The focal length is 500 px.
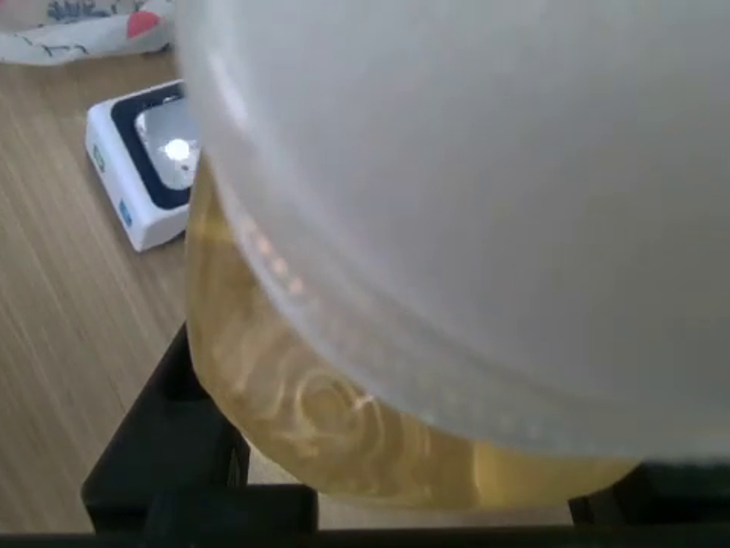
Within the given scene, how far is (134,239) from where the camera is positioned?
0.350 m

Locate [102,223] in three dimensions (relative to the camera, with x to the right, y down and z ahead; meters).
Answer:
(-0.196, -0.038, 0.360)

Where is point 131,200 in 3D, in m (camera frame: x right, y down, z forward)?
(-0.157, -0.050, 0.326)

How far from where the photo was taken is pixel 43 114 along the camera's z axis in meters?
0.363

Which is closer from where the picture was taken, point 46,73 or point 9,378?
point 9,378

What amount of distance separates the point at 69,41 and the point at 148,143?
0.103 metres

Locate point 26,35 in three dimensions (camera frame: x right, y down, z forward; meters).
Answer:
(-0.240, -0.169, 0.337)

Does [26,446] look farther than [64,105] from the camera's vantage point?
No

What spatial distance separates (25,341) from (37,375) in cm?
2.4

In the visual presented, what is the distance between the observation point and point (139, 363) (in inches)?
13.57

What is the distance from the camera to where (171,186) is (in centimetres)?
33.0

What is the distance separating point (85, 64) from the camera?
389mm

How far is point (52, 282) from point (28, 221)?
0.048 meters

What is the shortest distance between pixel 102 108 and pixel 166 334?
16.3 cm

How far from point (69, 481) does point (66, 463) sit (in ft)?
0.038

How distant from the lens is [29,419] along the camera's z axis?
30.7cm

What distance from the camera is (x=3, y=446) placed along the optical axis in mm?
297

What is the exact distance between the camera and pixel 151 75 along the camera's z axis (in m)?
0.410

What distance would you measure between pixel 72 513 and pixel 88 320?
0.124 meters

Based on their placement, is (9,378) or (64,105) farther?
(64,105)

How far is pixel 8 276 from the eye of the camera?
1.063 ft
